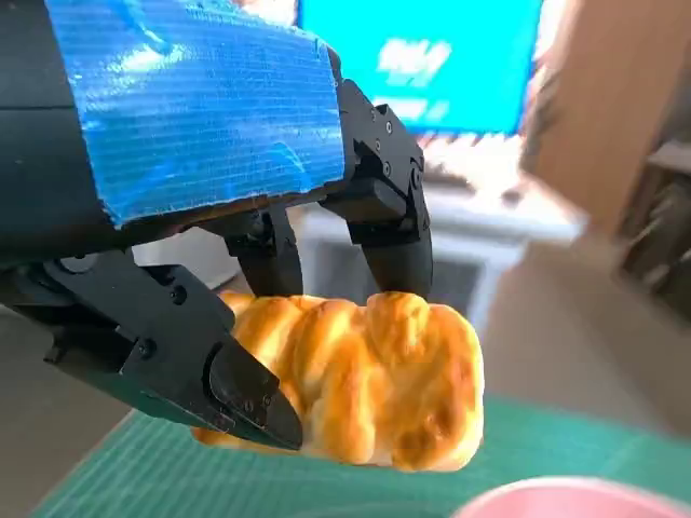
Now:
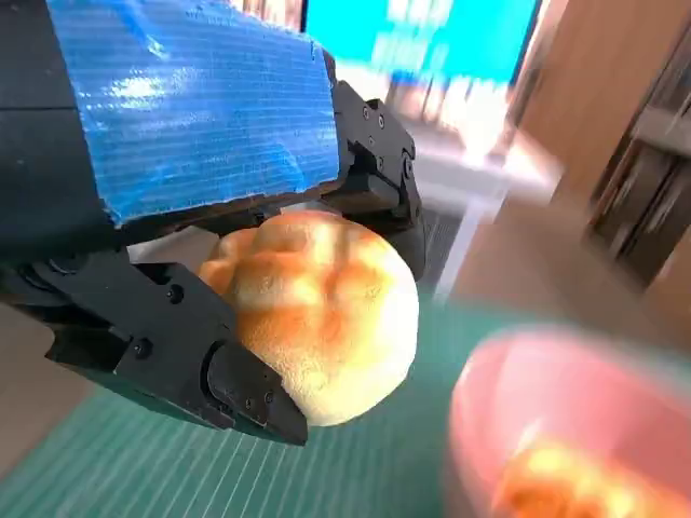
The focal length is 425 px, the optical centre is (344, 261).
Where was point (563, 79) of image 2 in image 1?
[572, 119]
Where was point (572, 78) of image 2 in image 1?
[582, 117]
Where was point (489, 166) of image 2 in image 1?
[505, 213]
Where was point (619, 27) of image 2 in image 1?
[623, 65]
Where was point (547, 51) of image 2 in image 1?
[553, 94]
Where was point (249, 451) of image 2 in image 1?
out of view
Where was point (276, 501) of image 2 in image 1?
out of view
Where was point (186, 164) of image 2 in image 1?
on the gripper
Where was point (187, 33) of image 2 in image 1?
on the gripper
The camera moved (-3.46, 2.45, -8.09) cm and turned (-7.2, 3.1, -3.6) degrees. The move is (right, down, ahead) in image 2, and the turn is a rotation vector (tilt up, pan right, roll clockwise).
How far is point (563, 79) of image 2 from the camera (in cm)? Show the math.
In image 1: (572, 119)
Lens distortion: small
With the camera's turn undone = (572, 119) rotated by (7.2, -3.1, 3.6) degrees = (564, 76)
Shift in y = 76 - 79 = -3 px, too small to triangulate
Estimated depth ≈ 245.8 cm
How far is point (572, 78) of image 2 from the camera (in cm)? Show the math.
In image 1: (582, 117)
Lens distortion: small
With the camera's turn undone = (582, 117) rotated by (7.2, -3.1, 3.6) degrees = (574, 75)
Shift in y = 75 - 78 = -3 px, too small to triangulate
Estimated depth ≈ 242.6 cm
